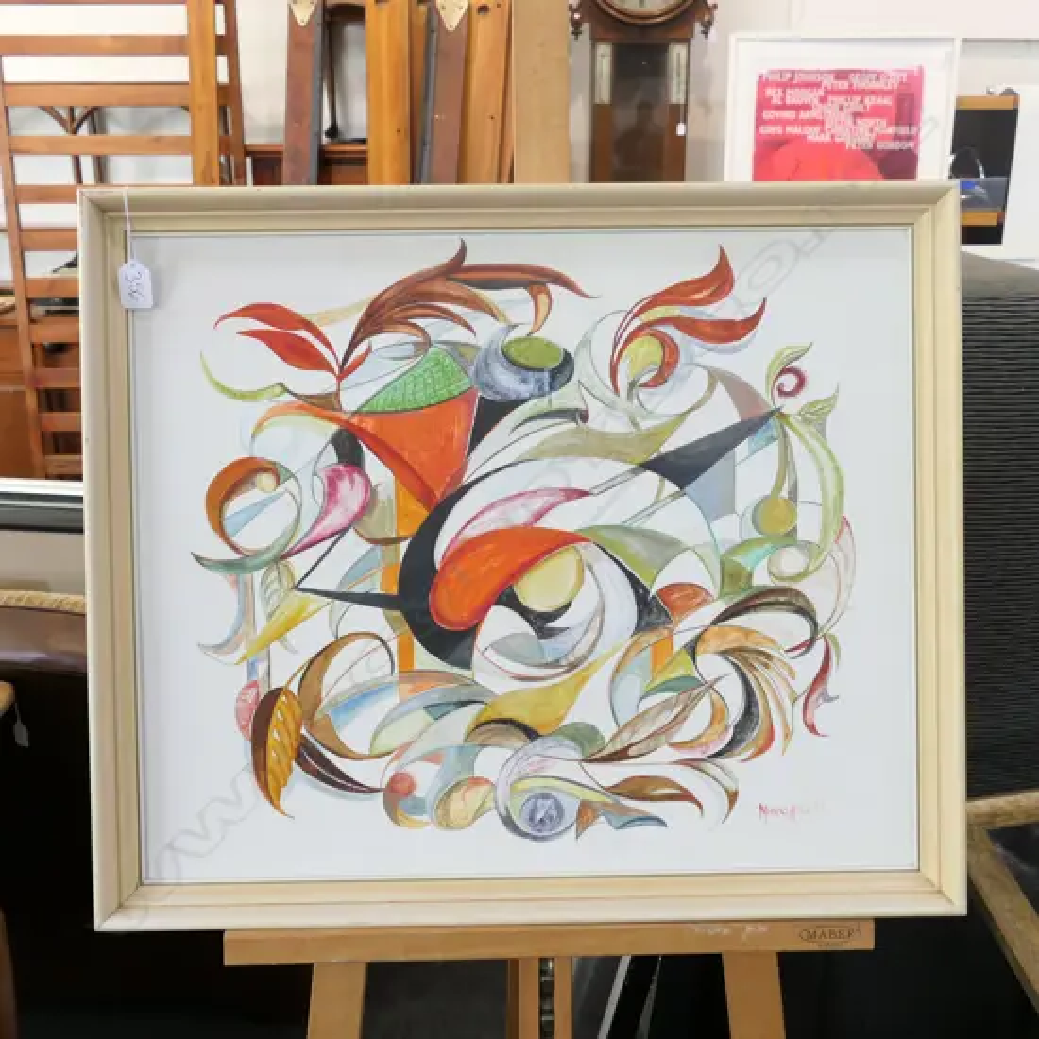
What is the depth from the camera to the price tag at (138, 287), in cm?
98.0
